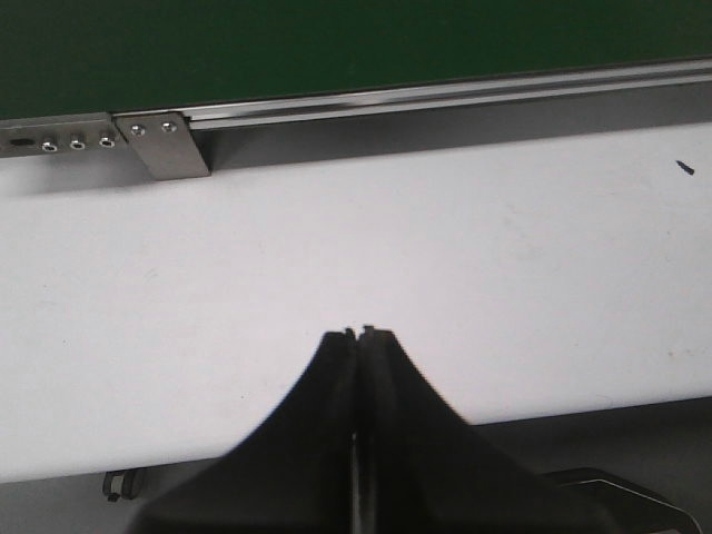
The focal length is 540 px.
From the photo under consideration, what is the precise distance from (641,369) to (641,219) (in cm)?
9.3

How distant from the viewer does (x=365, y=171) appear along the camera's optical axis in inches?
13.74

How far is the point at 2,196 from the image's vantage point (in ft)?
1.104

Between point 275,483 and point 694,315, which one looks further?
point 694,315

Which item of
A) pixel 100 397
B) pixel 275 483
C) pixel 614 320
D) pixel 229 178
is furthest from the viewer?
pixel 229 178

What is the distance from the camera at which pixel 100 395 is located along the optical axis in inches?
11.74

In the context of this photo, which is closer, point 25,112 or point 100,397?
point 25,112

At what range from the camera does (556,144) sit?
0.359 m

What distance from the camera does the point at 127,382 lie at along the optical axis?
0.301m

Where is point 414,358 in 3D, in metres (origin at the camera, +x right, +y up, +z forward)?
(0.032, -0.065, 0.306)

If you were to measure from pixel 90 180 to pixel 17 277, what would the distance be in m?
0.070

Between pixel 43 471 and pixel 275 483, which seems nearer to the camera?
pixel 275 483

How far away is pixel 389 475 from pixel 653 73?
0.994 feet

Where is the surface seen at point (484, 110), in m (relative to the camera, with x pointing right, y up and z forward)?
(0.085, 0.088, 0.366)

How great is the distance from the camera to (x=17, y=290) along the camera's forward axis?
0.317 metres

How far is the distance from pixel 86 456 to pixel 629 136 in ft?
1.235

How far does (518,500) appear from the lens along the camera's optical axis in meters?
0.059

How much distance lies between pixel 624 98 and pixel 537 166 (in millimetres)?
83

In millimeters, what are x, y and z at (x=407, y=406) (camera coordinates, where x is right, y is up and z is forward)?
(8, -25, 83)

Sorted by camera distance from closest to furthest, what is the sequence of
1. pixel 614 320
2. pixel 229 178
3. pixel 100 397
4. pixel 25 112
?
1. pixel 25 112
2. pixel 100 397
3. pixel 614 320
4. pixel 229 178

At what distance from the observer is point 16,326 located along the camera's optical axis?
31.0 cm

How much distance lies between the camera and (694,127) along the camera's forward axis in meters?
0.366

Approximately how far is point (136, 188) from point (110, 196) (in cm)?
1.6
